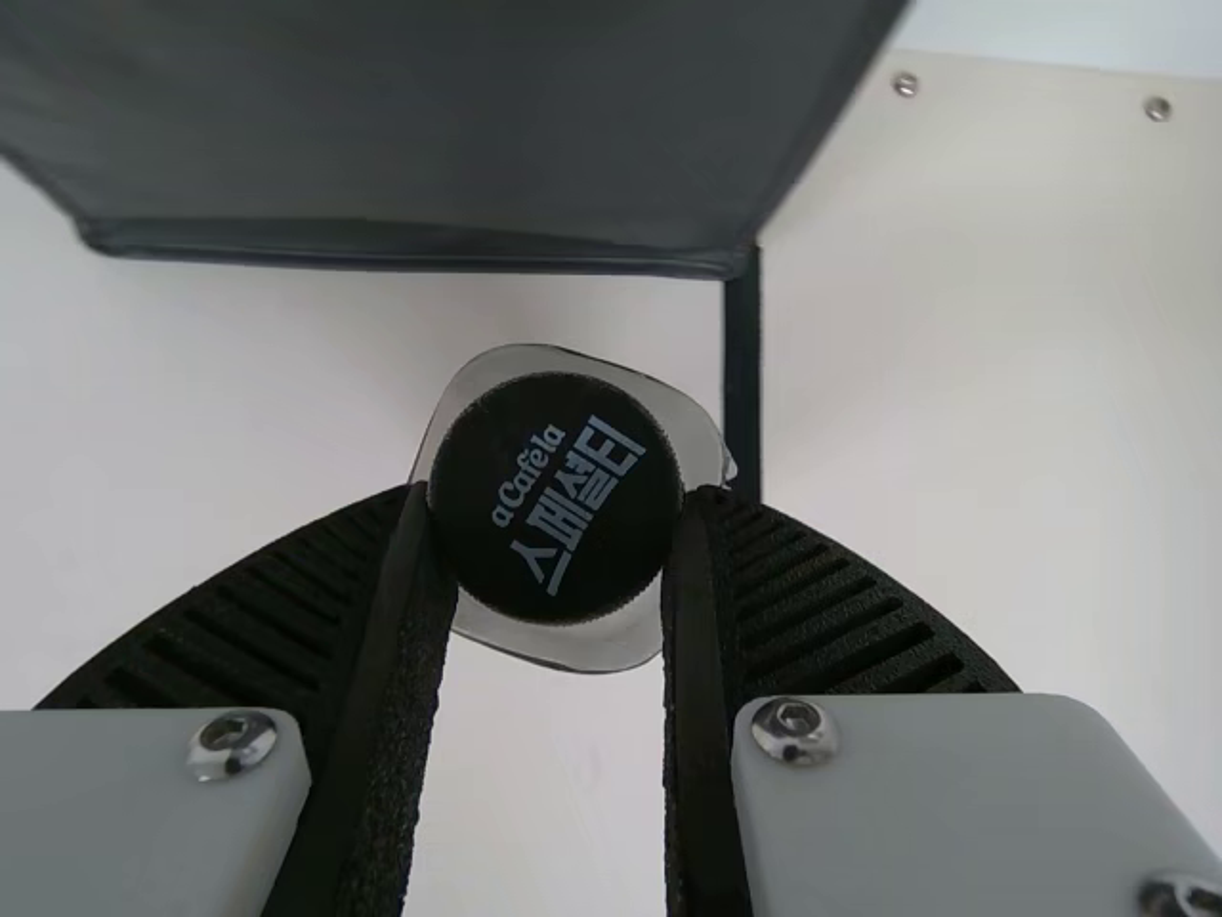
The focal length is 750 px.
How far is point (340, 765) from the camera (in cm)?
6.8
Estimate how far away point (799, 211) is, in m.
0.36
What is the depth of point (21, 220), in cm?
32.6
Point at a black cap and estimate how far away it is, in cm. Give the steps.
Location: (554, 482)
Edge pixels: (526, 378), (587, 620)
Span in pixels = √((587 − 526)² + (620 − 378)²) = 250 px
Actual span ≈ 3.6 cm
Depth = focal length × actual span / span in pixels = 750 × 3.6 / 250 = 10.8 cm
